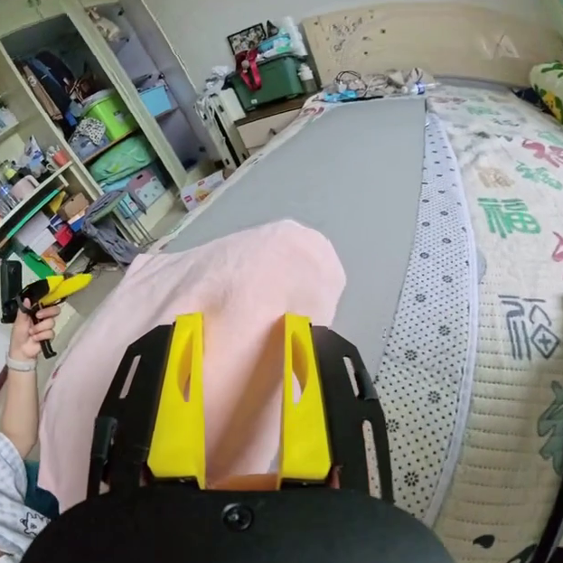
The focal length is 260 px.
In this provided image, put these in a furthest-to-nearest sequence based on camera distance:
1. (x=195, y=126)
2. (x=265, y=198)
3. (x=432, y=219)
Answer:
(x=195, y=126) > (x=265, y=198) > (x=432, y=219)

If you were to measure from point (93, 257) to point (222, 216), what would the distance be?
2232 millimetres

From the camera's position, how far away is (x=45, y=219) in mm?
1585

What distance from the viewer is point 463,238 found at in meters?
0.297

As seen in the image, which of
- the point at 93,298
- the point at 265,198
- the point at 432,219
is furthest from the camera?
the point at 93,298

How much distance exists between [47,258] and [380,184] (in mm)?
2399

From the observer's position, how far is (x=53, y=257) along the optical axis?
1634 mm

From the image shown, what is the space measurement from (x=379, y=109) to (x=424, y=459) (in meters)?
1.244

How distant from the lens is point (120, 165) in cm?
188.7

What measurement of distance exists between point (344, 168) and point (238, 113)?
177.8 cm

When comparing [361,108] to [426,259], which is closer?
[426,259]

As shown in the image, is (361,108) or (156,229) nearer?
(361,108)

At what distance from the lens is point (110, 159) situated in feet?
5.992

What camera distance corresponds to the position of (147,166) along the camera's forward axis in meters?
2.175

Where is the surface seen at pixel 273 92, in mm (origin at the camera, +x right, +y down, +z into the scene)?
(-11, -1456, 1707)

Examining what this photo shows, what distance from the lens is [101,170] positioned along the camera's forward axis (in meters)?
1.787

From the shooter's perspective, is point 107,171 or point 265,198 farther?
point 107,171

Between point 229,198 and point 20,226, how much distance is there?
1894 mm

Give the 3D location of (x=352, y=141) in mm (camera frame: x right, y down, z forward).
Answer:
(216, -410, 690)

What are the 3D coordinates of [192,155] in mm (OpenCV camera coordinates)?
(-970, -1472, 2663)

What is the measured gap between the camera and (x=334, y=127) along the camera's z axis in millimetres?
877

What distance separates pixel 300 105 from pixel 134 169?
1525 mm

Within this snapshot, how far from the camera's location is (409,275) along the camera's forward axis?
28.0 centimetres
